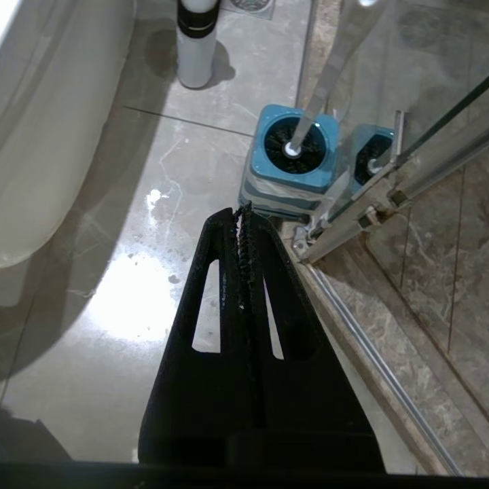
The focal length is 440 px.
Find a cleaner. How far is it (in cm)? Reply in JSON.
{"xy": [196, 41], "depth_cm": 60.7}
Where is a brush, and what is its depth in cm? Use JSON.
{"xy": [299, 138], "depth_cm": 50.3}
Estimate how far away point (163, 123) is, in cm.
69.7
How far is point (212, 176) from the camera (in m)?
0.680
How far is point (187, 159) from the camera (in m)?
0.683
